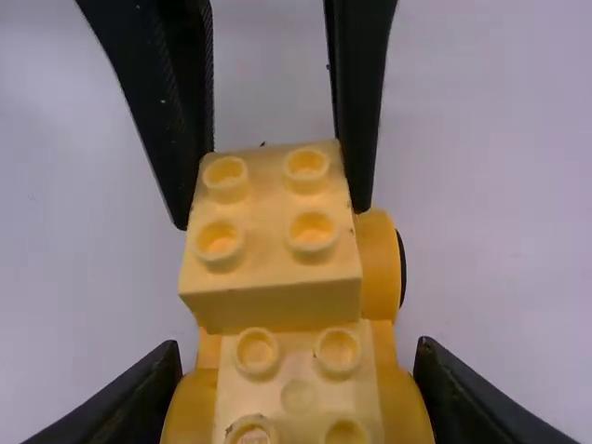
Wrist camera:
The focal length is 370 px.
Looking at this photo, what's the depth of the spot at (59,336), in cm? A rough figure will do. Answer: About 12 cm.
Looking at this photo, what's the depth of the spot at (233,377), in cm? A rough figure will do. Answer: About 7 cm.
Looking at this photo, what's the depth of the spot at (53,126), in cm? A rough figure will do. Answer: About 17 cm.
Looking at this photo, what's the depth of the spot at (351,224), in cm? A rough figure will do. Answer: About 7 cm.
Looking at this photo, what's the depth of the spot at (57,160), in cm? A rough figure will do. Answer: About 16 cm.
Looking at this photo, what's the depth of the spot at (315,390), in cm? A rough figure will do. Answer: About 7 cm.
